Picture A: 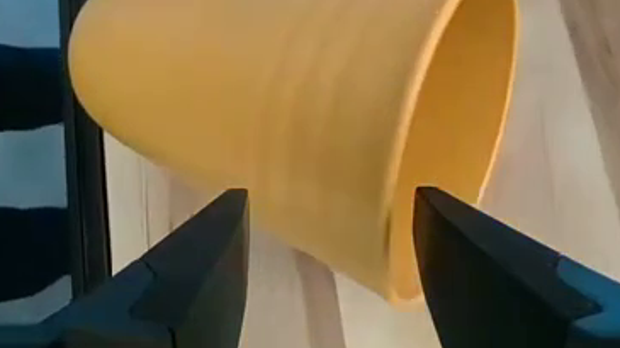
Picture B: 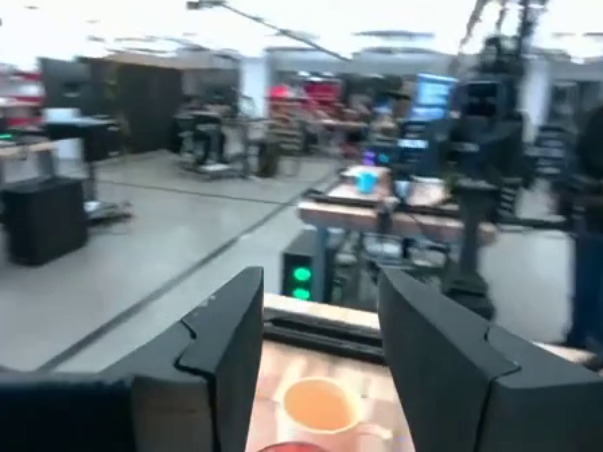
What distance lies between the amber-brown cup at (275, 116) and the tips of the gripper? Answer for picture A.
1.0 inches
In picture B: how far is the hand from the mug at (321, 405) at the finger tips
16.7 inches
